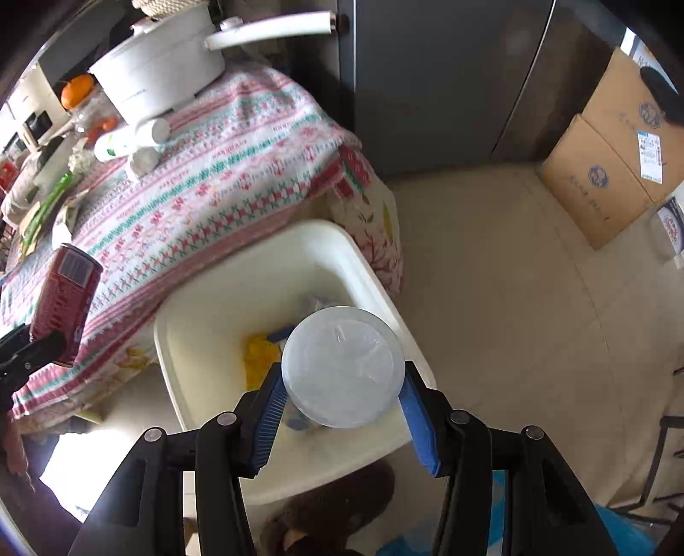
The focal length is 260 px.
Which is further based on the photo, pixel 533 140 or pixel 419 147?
pixel 533 140

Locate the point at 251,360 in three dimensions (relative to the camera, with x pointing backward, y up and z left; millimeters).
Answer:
(-404, -97, 151)

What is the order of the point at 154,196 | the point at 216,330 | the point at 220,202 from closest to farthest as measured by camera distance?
the point at 220,202, the point at 154,196, the point at 216,330

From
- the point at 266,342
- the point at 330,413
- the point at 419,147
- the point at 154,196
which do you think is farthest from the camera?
the point at 419,147

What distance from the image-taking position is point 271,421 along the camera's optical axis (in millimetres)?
85

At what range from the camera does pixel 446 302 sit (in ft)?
1.64

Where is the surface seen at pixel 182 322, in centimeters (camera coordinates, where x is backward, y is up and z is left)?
(-24.4, -2.3, 17.4)

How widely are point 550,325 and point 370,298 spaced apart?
0.53 meters

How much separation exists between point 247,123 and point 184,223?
0.15m

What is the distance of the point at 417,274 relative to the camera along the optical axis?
518 millimetres

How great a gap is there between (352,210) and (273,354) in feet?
0.87

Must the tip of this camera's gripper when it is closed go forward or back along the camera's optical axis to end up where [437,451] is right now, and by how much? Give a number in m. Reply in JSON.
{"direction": "back", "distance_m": 0.065}

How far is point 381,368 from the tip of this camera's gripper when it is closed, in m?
0.02

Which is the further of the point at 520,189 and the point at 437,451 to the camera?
the point at 520,189

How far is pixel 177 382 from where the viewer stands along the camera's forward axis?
0.21m

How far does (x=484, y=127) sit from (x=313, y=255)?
21.23 inches

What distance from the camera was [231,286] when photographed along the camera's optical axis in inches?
10.45

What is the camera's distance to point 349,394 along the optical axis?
0.11 metres

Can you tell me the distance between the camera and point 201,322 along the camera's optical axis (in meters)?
0.27

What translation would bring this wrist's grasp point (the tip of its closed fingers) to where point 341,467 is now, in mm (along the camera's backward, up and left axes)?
(-55, -99, 3)

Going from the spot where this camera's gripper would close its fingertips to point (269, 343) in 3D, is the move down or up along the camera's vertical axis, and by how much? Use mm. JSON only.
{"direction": "down", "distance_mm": 34}

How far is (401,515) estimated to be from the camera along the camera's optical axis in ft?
1.21

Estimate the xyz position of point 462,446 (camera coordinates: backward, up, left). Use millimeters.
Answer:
(-63, -42, -35)

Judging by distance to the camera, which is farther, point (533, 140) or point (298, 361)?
point (533, 140)

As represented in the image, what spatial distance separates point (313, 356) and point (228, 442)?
0.06 m

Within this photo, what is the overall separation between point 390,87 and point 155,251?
1.354 feet

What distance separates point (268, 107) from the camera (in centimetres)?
24.9
